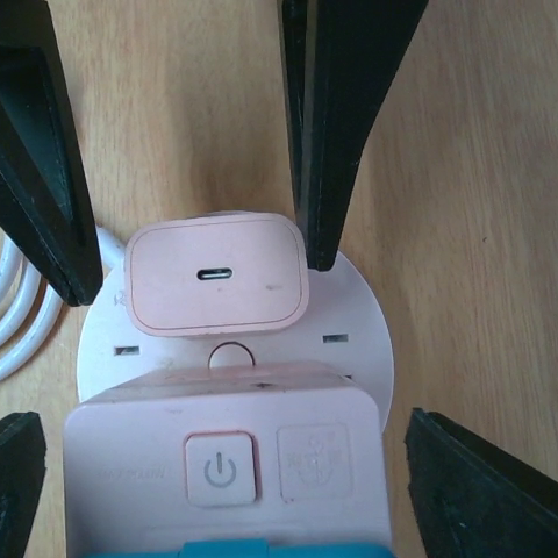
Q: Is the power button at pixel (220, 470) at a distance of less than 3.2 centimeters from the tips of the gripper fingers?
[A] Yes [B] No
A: A
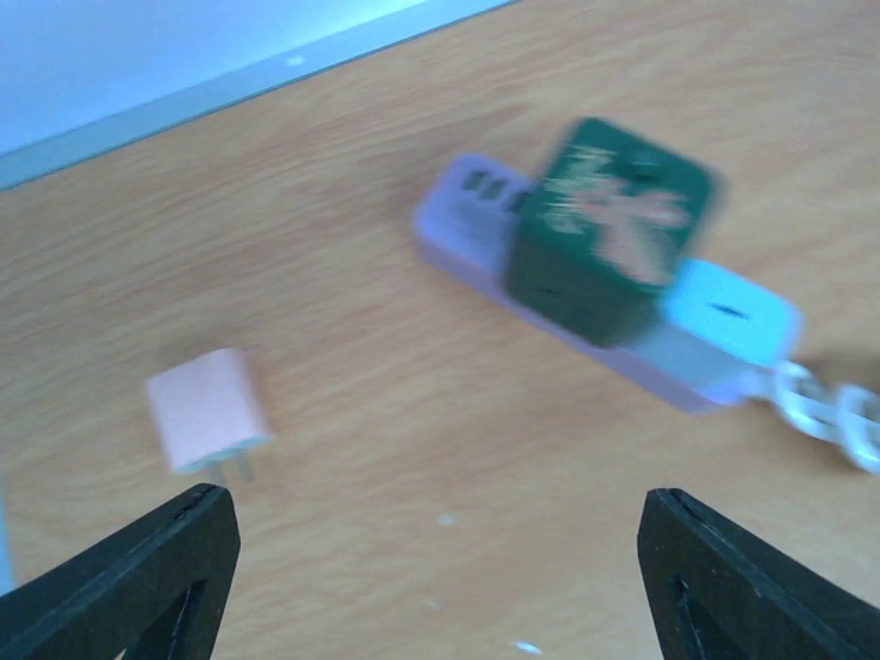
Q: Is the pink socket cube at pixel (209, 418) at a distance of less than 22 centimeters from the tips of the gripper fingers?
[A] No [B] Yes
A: B
